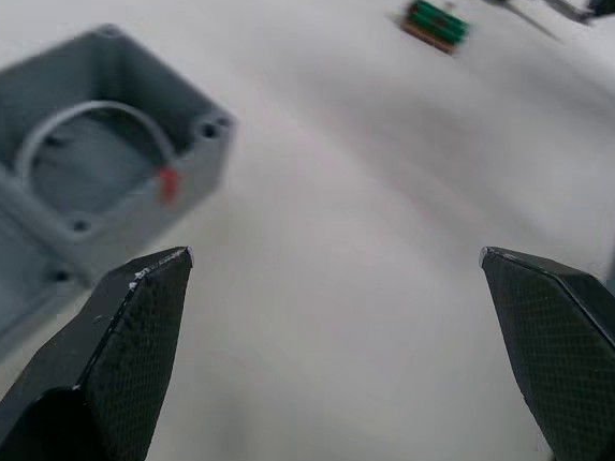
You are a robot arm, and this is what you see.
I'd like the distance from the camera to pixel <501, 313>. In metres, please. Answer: around 0.096m
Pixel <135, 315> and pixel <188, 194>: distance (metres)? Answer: around 0.106m
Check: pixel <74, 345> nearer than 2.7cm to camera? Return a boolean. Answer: false
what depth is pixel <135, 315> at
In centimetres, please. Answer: around 6.9cm
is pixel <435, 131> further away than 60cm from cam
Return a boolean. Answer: false
